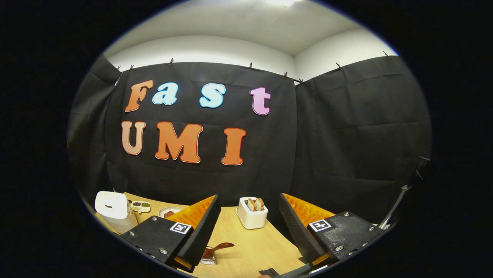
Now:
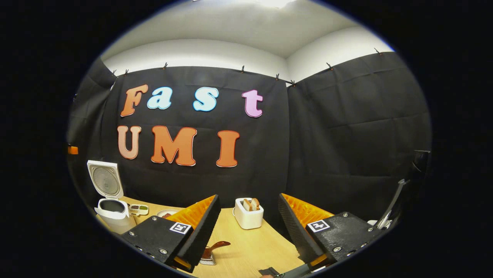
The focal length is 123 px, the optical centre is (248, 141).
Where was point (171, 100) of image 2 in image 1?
[177, 96]
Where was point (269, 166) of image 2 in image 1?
[274, 165]
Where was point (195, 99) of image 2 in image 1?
[201, 96]
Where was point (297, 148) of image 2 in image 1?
[303, 148]
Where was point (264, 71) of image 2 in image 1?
[272, 69]
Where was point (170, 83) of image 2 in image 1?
[176, 78]
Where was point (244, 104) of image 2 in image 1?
[251, 101]
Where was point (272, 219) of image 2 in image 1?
[274, 218]
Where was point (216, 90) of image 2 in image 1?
[223, 86]
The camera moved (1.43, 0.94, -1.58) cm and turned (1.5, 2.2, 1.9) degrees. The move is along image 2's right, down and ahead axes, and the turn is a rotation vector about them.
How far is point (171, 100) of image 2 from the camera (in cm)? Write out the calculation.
In image 1: (177, 96)
Lens distortion: too large to triangulate
Depth by eye ~ 80.9 cm
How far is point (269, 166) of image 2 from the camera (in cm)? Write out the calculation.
In image 1: (274, 165)
Lens distortion: too large to triangulate
Depth by eye ~ 101.6 cm
